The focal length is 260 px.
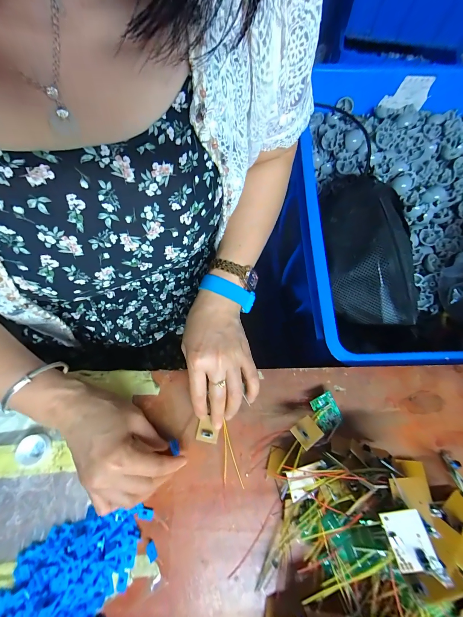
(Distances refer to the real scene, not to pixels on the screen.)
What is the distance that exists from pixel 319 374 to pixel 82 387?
27.4 cm

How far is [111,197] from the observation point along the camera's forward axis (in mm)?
185

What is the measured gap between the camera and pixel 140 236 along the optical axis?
0.691ft

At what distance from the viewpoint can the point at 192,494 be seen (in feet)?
0.949

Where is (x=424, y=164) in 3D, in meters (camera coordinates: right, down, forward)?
(0.421, -0.313, 0.559)

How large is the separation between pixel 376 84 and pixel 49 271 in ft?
2.709

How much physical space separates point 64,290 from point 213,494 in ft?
0.874

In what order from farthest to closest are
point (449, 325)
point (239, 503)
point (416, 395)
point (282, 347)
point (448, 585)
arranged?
point (282, 347) > point (449, 325) > point (416, 395) > point (239, 503) > point (448, 585)

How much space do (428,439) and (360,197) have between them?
36.4 cm

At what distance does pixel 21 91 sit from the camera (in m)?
0.135

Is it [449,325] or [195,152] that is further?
[449,325]

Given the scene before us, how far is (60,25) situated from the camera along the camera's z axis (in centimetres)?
12.5

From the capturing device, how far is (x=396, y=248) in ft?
1.275

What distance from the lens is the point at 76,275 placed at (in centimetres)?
20.9

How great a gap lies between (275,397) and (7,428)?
0.321 meters

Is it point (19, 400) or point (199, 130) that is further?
point (19, 400)

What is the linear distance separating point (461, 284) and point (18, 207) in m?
0.594

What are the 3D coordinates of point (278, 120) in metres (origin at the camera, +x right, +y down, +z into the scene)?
(0.047, -0.187, 0.256)

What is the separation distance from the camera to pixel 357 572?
0.239 metres

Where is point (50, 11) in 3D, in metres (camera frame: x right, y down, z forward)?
(-0.086, -0.141, 0.122)

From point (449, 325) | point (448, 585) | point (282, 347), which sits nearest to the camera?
point (448, 585)

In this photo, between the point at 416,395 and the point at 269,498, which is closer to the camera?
the point at 269,498

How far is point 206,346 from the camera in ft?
0.890
